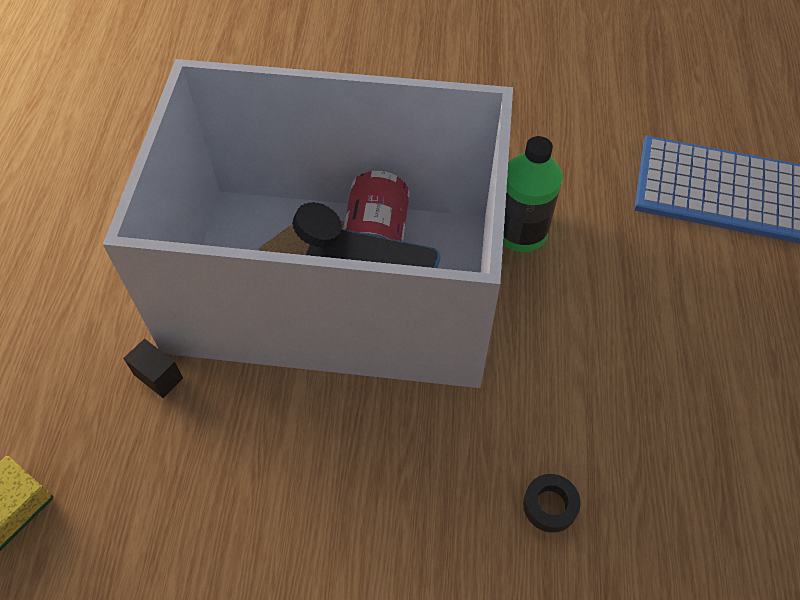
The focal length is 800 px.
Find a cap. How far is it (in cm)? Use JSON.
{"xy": [317, 224], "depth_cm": 90.0}
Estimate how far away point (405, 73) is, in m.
1.204
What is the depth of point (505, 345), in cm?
95.6
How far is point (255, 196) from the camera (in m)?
1.074
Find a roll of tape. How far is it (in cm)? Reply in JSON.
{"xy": [556, 487], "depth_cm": 84.7}
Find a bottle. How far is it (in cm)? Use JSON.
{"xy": [531, 196], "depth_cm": 93.5}
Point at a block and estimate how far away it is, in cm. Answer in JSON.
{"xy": [153, 368], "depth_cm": 89.3}
